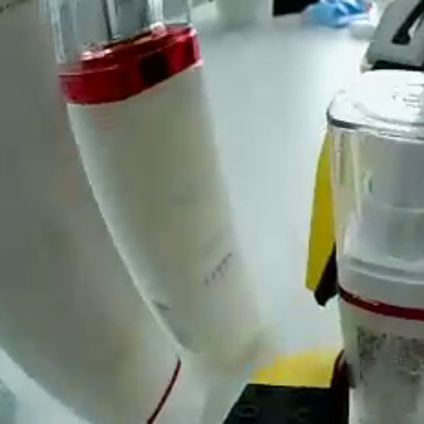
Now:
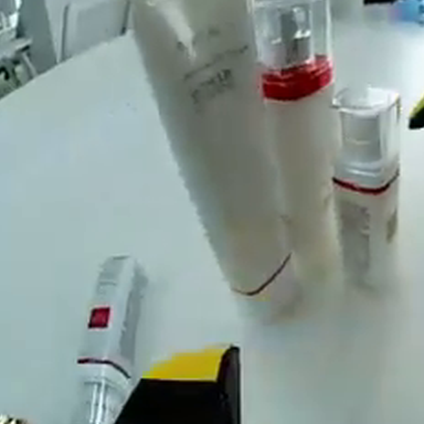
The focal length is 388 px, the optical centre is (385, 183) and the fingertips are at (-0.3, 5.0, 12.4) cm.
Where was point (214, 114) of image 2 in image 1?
out of view
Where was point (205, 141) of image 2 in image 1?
out of view
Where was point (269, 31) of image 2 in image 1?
out of view
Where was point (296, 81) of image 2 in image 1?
[125, 63]
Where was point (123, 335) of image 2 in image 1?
out of view
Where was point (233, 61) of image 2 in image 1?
out of view
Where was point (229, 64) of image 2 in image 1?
out of view
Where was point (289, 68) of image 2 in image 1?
[117, 42]
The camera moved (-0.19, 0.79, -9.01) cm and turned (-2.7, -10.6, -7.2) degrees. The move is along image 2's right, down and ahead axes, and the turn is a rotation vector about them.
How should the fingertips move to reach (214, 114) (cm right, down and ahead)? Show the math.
Match in image 1: out of view, so can't triangulate
Estimated depth ≈ 13.5 cm
Right of the camera ≈ -6.5 cm
Down from the camera ≈ -2.6 cm
From the fingertips = (right, down, depth) - fingertips = (-6.5, -2.6, 13.5) - (-0.3, 5.0, 12.4) = (-6.2, -7.6, 1.1) cm
Between the fingers? no
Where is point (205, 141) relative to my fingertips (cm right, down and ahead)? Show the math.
Match in image 1: out of view, so can't triangulate
Estimated depth ≈ 13.5 cm
Right of the camera ≈ -6.8 cm
Down from the camera ≈ -1.6 cm
From the fingertips = (right, down, depth) - fingertips = (-6.8, -1.6, 13.5) - (-0.3, 5.0, 12.4) = (-6.5, -6.6, 1.1) cm
Between the fingers? no
